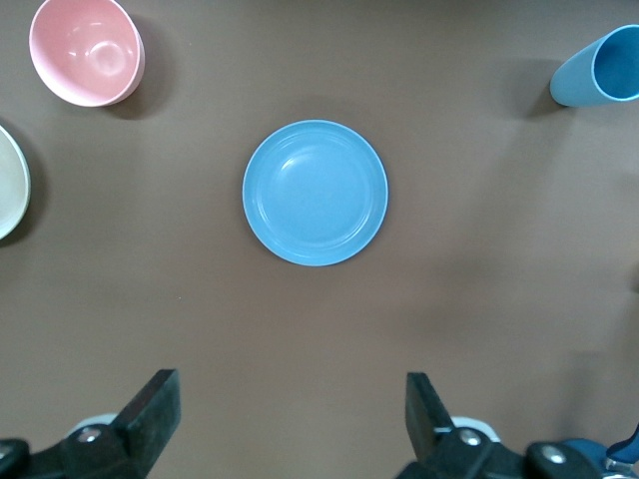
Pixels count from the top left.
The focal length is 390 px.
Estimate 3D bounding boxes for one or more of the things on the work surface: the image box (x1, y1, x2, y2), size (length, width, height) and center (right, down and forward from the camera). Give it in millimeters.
1. blue plate: [243, 120, 388, 266]; [196, 194, 16]; [-6, -64, 543] mm

